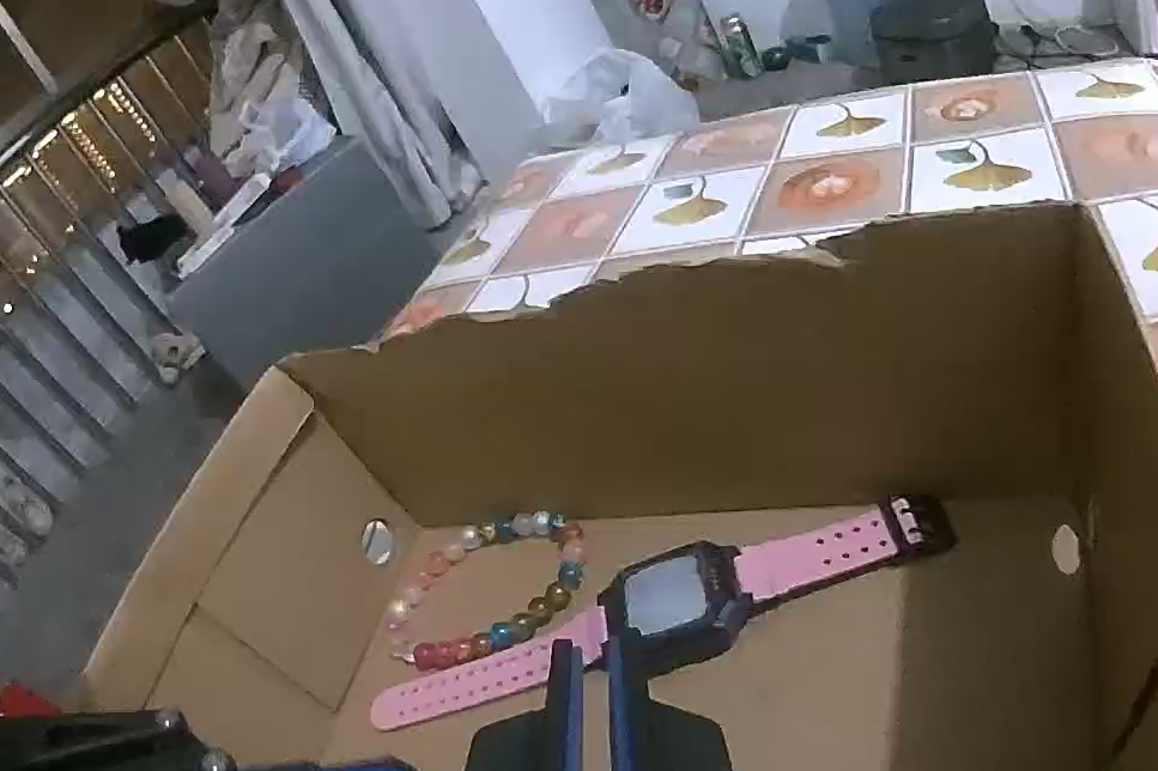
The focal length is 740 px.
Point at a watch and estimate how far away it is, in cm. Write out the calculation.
Pixel: (685, 600)
Edge pixels: (641, 561), (676, 667)
Apparent span = sqrt((676 - 641)^2 + (667 - 561)^2) = 112 px
Actual span ≈ 4.0 cm
Distance = focal length * actual span / apparent span = 740 * 4.0 / 112 = 26.4 cm
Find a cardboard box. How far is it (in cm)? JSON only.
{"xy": [1030, 692], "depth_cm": 18.4}
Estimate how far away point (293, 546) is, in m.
0.29
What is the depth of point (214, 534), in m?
0.26
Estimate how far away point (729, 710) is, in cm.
22.8
